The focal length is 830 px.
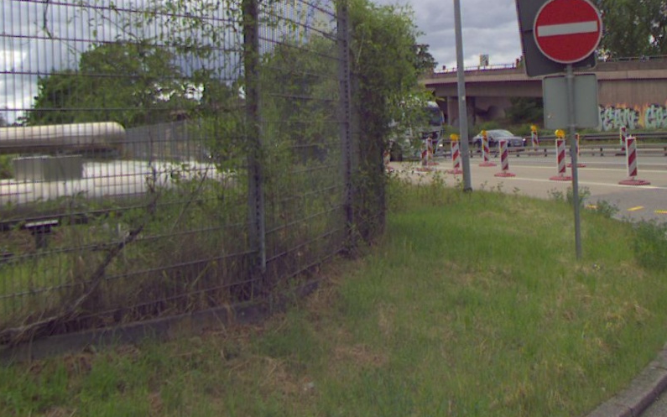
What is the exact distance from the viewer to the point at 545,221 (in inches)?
531

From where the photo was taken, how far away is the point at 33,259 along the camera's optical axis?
29.0 ft

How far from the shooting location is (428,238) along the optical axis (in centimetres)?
914

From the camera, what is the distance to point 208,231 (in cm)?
584

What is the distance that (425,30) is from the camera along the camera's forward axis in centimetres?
960

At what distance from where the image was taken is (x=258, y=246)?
607 centimetres

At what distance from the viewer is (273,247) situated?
6.29 metres

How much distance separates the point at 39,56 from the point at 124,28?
0.64m

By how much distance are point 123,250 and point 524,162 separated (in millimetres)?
31019

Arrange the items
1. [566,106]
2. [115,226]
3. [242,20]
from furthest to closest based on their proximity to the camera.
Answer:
[566,106], [242,20], [115,226]

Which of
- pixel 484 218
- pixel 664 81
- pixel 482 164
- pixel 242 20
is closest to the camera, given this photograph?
pixel 242 20

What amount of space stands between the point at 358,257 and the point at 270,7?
3176 millimetres

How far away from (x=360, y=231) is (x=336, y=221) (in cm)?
59

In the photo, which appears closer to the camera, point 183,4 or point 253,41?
point 183,4

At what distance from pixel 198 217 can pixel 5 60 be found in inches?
69.3

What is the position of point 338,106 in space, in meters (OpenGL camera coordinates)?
(0.04, 0.95, -8.02)

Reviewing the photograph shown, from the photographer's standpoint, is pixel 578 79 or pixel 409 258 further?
pixel 578 79

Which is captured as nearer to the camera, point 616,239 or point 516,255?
point 516,255

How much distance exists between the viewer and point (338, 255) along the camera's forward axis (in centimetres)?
765

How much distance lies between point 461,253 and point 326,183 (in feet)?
5.17

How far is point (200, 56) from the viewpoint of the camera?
18.0 feet

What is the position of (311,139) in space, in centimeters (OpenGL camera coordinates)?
(-19, 57, -711)

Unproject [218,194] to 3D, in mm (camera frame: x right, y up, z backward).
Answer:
(-912, 112, -6532)
